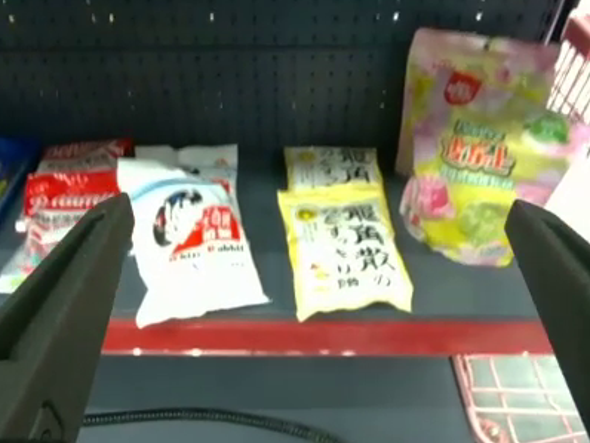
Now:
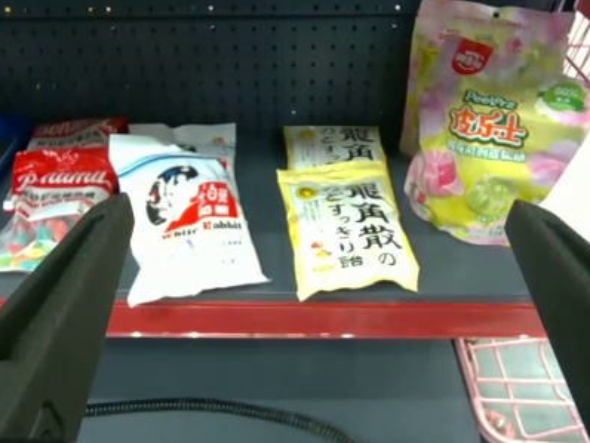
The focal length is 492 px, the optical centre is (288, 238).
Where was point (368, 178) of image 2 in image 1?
[365, 200]
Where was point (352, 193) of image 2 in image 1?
[349, 215]
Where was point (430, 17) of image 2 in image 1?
[424, 47]
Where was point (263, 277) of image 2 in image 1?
[264, 298]
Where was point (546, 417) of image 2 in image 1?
[538, 426]
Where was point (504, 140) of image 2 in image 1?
[493, 168]
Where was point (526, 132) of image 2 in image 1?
[514, 161]
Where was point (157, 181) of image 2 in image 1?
[164, 205]
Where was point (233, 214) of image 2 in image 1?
[236, 236]
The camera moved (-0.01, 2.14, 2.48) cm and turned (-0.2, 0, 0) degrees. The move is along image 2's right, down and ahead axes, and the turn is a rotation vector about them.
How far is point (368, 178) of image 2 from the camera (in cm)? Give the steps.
Match in image 1: (365, 200)
Lens distortion: small
With the camera's turn undone = (365, 200) rotated by (0.2, 0, 0) degrees = (365, 198)
Disparity in y = 198 − 178 = 20 px
Pixels from centre = 198 − 238 = -40 px
Depth = (focal length × move down − pixels from centre × move ahead) / disparity = (492 × 2.14 − (-40) × 2.48) / 20 = (1052.88 − (-99.2)) / 20 = 1152.08 / 20 = 57.6 cm
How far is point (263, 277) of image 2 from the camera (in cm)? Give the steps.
Match in image 1: (264, 298)
Lens distortion: small
With the camera's turn undone = (264, 298) rotated by (0.2, 0, 0) degrees = (264, 296)
Disparity in y = 296 − 277 = 19 px
Pixels from centre = 296 − 238 = 58 px
Depth = (focal length × move down − pixels from centre × move ahead) / disparity = (492 × 2.14 − 58 × 2.48) / 19 = (1052.88 − 143.84) / 19 = 909.04 / 19 = 47.8 cm
